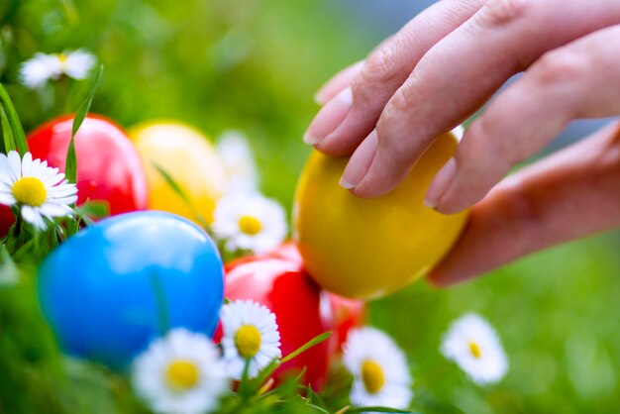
When the red easter egg at (287, 310) and the colored easter egg at (131, 284) are compared by camera distance, the farther is the red easter egg.
Going straight from the colored easter egg at (131, 284) to the yellow easter egg at (372, 227) covers 0.081 metres.
The blade of grass at (75, 128) is at a depth of 0.298 metres.
From the camera's viewpoint, the closer of point (380, 308) and point (460, 52) is point (460, 52).
